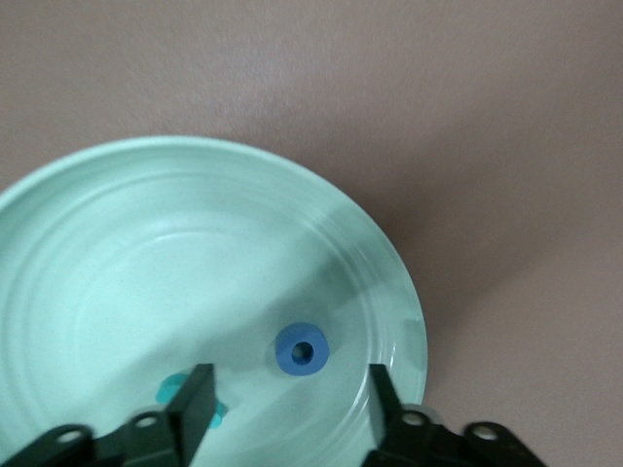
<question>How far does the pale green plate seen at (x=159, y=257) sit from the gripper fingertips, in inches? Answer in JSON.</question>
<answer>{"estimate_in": 3.1}</answer>
